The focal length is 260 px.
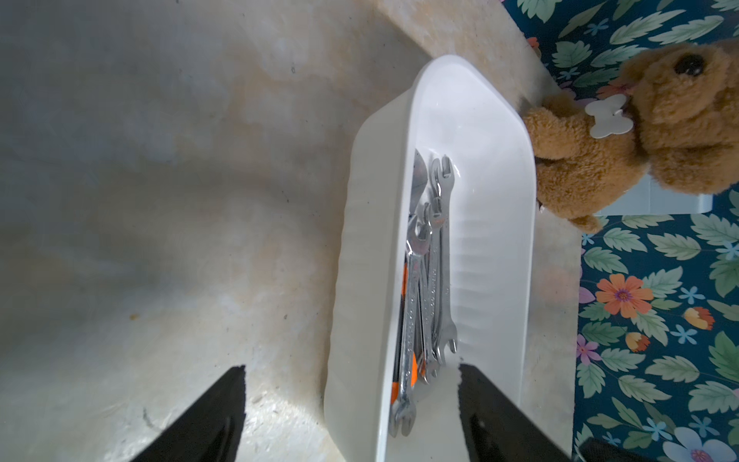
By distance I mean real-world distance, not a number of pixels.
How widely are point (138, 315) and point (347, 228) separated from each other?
0.352 ft

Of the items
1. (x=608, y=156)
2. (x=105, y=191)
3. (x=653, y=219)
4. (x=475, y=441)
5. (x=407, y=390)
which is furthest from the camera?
(x=653, y=219)

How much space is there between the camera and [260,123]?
0.14 meters

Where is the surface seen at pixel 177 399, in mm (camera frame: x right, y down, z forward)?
(-86, 73, 120)

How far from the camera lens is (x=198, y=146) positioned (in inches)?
4.85

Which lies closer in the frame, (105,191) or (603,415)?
(105,191)

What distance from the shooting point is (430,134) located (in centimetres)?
20.9

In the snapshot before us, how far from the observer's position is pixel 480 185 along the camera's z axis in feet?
0.75

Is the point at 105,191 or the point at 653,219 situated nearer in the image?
the point at 105,191

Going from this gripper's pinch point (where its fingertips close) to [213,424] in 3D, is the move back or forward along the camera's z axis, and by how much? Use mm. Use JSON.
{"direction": "back", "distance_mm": 23}

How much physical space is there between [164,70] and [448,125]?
0.572 feet

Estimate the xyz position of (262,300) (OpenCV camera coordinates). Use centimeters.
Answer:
(-5.5, 3.6, 14.3)

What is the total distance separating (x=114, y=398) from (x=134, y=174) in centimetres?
8.8

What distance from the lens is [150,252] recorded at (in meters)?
0.11

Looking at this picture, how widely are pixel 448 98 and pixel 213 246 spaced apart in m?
0.16

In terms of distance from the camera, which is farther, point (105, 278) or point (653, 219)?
point (653, 219)

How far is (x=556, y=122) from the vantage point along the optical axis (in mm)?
323

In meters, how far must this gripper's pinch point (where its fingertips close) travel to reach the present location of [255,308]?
0.07

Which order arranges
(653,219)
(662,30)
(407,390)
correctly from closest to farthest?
(407,390) → (662,30) → (653,219)

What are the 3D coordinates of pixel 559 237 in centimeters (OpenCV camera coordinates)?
(36.6, 1.2, 47.5)

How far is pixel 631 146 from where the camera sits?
30.0 cm

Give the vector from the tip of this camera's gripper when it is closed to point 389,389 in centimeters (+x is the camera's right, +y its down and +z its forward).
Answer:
(1.2, 1.2, 1.4)

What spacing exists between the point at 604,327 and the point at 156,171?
83.3 centimetres

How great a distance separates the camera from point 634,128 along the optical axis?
0.29m

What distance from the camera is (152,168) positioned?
113 mm

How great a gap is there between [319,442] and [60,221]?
0.566 feet

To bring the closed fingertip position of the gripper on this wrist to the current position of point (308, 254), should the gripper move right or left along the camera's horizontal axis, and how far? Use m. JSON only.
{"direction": "left", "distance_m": 0.033}
